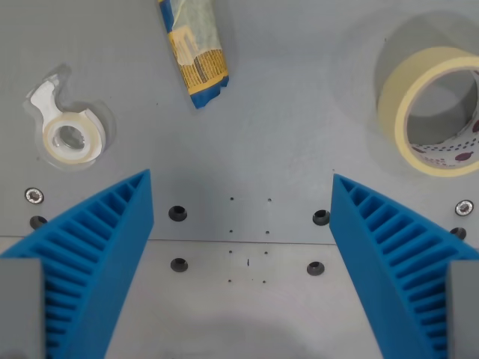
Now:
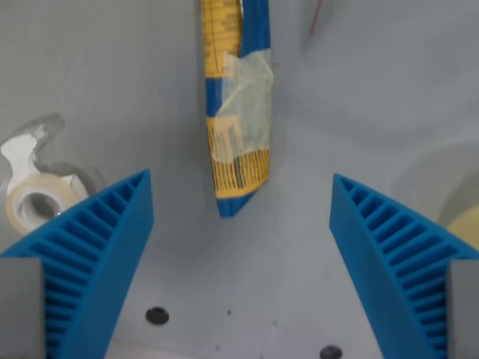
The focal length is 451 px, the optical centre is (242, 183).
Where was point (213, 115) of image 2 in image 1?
[171, 30]
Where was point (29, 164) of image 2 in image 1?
[53, 108]
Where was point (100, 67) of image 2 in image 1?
[85, 19]
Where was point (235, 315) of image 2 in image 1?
[236, 199]
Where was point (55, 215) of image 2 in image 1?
[81, 144]
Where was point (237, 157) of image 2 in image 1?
[196, 58]
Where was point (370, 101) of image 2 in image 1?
out of view
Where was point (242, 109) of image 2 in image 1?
[190, 19]
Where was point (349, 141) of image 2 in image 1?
[284, 32]
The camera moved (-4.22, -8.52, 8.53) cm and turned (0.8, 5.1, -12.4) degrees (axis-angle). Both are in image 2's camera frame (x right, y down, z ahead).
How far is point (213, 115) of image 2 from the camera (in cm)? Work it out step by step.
Match in image 1: (171, 30)
Lens distortion: small
Without the rotation = (171, 30) rotated by (-0.8, -5.1, 12.4) degrees = (164, 19)
Shift in y = 19 - 115 = -96 px
Pixels from centre = 19 - 183 = -164 px
Depth = (focal length * move down - pixels from centre * move ahead) / shift = (451 * (-8.52) - (-164) * 8.53) / (-96) = (-3842.52 - (-1398.92)) / (-96) = -2443.6 / (-96) = 25.5 cm
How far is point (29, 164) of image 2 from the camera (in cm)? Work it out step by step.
Match in image 1: (53, 108)
Lens distortion: small
Without the rotation = (53, 108) rotated by (-0.8, -5.1, 12.4) degrees = (26, 67)
Shift in y = 67 - 164 = -97 px
Pixels from centre = 67 - 183 = -116 px
Depth = (focal length * move down - pixels from centre * move ahead) / shift = (451 * (-8.52) - (-116) * 8.53) / (-97) = (-3842.52 - (-989.48)) / (-97) = -2853.04 / (-97) = 29.4 cm
